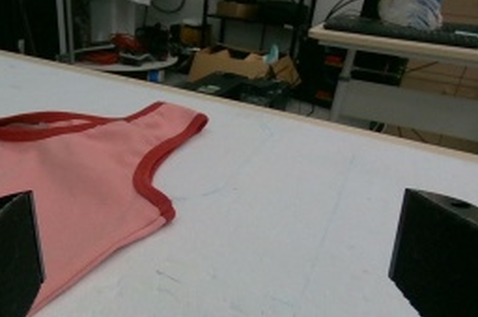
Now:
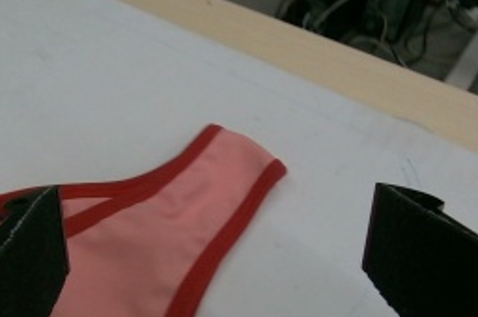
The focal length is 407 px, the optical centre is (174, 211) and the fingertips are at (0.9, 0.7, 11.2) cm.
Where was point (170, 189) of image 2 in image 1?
[136, 121]
